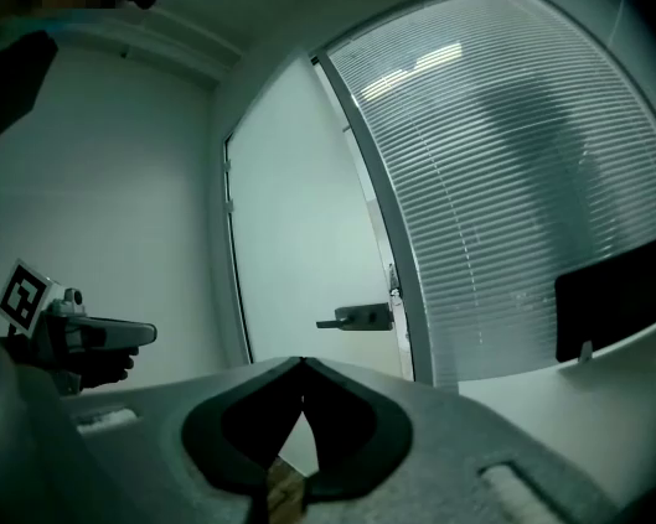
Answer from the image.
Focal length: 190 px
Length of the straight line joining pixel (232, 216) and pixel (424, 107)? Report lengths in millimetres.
roughly 1125 millimetres
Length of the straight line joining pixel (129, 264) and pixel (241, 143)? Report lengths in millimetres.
roughly 1050 millimetres
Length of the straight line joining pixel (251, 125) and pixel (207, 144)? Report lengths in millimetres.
roughly 669 millimetres
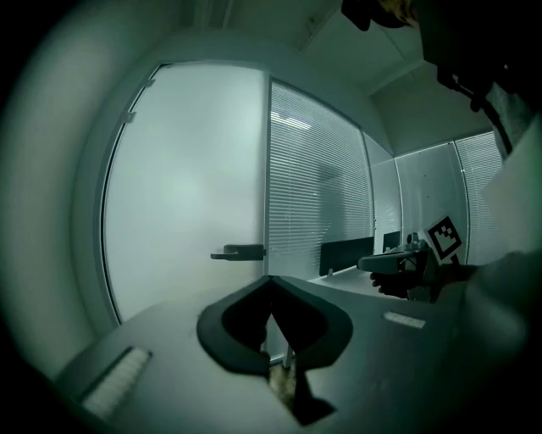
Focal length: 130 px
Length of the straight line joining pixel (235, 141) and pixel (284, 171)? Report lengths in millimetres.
roughly 347 millimetres
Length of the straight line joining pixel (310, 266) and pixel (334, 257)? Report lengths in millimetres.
roughly 206 millimetres
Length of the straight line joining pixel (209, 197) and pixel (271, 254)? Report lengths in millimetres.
roughly 463 millimetres
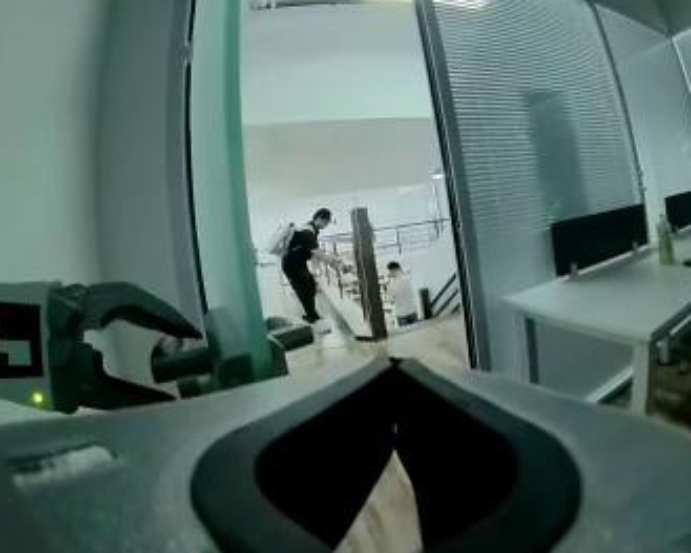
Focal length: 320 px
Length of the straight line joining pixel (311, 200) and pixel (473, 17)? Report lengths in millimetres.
roughly 2041 millimetres
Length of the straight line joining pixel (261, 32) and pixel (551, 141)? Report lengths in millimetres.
roughly 2603 millimetres
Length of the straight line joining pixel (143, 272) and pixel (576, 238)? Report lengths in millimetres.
roughly 1617 millimetres
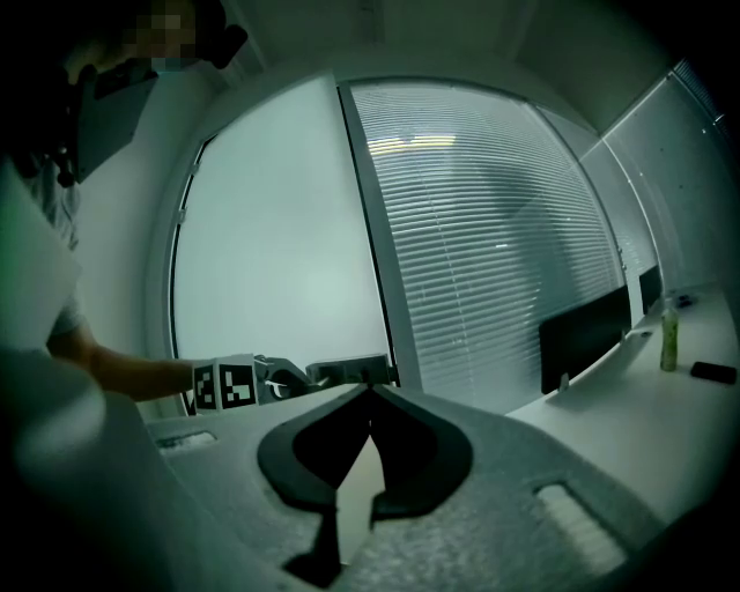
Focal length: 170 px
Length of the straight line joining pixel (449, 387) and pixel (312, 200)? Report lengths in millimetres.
roughly 691 millimetres
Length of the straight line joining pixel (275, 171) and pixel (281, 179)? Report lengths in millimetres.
roughly 61 millimetres
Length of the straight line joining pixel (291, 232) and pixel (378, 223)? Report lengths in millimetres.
roughly 266 millimetres
